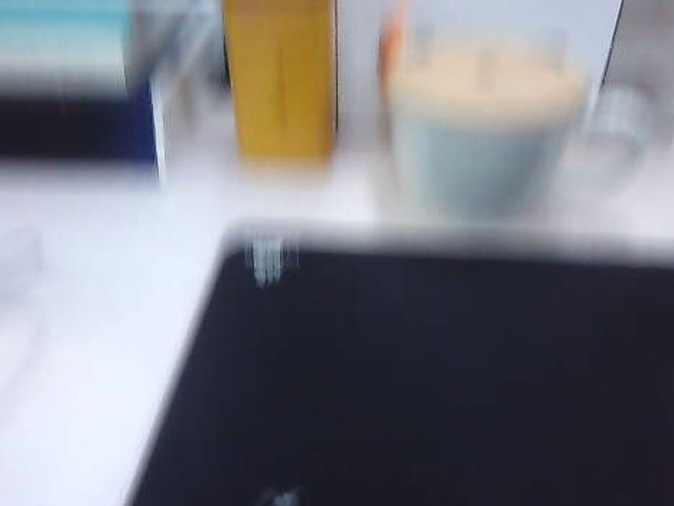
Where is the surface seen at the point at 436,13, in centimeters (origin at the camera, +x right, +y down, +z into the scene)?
(6.1, -14.6, 39.8)

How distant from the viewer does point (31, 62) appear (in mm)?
398

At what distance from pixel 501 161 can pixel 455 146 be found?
2.5 centimetres

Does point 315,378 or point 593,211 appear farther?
point 593,211

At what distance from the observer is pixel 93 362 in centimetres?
28.0

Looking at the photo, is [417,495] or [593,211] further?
[593,211]

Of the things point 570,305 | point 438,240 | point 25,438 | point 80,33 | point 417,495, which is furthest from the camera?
point 80,33

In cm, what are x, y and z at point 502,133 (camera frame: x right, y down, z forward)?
(7.8, -5.6, 30.7)

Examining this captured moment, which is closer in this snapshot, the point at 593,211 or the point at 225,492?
the point at 225,492

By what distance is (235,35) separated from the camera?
1.181 ft

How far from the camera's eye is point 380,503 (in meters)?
0.22

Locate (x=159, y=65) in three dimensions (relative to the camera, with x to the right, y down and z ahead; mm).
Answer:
(-112, -118, 414)

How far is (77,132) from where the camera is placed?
39.3cm

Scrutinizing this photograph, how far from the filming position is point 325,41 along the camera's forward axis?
1.194 ft

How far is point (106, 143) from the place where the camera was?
394 millimetres

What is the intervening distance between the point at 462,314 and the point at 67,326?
0.18m

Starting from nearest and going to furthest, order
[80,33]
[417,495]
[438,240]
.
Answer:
[417,495] < [438,240] < [80,33]

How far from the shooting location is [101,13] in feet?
1.28

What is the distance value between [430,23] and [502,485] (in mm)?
280

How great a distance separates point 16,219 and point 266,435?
21.0cm

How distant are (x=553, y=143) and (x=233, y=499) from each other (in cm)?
22.0

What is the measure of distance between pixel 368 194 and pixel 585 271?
0.13 m

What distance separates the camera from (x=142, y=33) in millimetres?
416
